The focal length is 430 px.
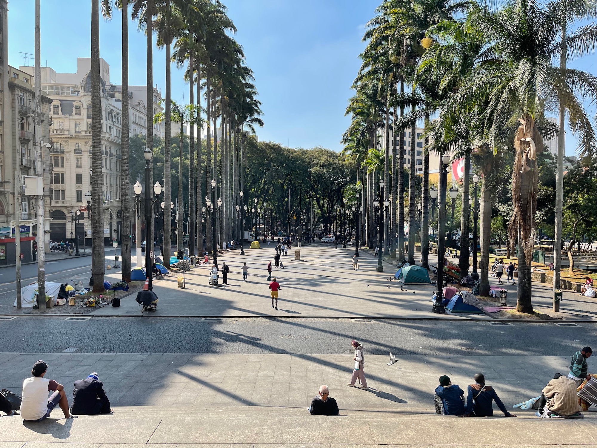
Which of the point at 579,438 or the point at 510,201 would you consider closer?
the point at 579,438

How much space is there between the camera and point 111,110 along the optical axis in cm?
7181

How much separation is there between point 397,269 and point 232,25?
26832mm

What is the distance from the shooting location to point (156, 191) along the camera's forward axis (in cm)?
2325

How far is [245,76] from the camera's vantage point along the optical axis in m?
53.5

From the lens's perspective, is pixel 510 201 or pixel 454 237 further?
pixel 454 237

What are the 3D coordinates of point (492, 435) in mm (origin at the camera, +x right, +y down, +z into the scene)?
(3134, 3413, 6992)

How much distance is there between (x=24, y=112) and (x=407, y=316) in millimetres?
45290

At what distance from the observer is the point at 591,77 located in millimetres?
16344

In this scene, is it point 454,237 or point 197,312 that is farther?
point 454,237

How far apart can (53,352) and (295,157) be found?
208ft

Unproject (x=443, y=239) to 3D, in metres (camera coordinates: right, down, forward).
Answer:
(6.81, 0.74, 20.42)

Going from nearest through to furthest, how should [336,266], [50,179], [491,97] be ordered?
[491,97]
[336,266]
[50,179]

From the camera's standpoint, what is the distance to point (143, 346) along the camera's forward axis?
1372cm

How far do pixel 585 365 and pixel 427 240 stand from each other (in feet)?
73.4

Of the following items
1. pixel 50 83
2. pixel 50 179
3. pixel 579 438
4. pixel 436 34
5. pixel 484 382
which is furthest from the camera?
pixel 50 83

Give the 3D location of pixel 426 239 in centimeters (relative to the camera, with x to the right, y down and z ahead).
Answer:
(928, 114, 3155)

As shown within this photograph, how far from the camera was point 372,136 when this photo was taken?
192 ft

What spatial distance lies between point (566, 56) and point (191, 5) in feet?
75.9

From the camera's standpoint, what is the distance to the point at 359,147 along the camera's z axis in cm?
6019

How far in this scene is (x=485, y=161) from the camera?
69.4ft

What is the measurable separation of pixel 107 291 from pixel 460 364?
56.8 ft

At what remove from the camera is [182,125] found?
135 feet
